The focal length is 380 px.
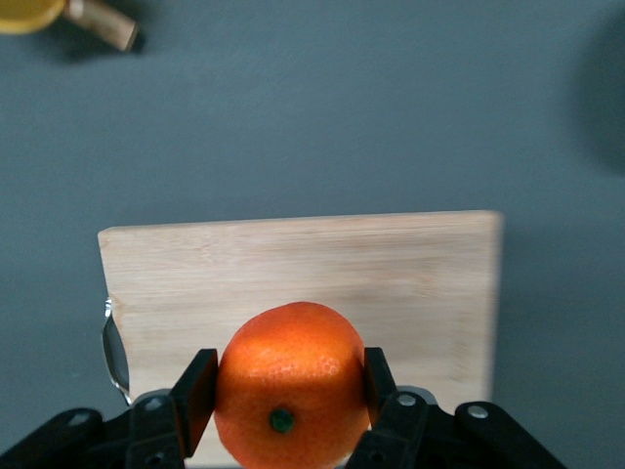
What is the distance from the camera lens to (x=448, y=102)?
0.979 ft

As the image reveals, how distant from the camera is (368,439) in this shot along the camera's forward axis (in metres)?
0.089

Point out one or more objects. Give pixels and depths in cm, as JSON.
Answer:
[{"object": "board", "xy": [302, 270], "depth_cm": 31.7}, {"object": "orange", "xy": [288, 381], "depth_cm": 13.7}]

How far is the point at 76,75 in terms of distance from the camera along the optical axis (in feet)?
0.975

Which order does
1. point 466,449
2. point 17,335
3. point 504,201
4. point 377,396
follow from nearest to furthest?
point 466,449 → point 377,396 → point 504,201 → point 17,335

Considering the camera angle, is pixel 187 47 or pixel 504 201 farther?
pixel 504 201

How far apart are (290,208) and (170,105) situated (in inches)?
4.99

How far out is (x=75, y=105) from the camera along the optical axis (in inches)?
11.91

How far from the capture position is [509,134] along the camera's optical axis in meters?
0.303

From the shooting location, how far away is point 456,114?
0.985ft

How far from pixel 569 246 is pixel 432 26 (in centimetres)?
21.5

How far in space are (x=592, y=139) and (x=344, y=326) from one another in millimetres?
280

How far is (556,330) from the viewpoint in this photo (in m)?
0.339

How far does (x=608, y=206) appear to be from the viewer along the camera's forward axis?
0.314m

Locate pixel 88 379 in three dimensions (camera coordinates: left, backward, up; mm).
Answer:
(217, -359, -135)

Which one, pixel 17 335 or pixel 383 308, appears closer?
pixel 383 308

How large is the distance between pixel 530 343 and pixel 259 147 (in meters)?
0.298

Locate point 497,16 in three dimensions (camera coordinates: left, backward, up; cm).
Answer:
(-13.8, -28.4, 16.8)
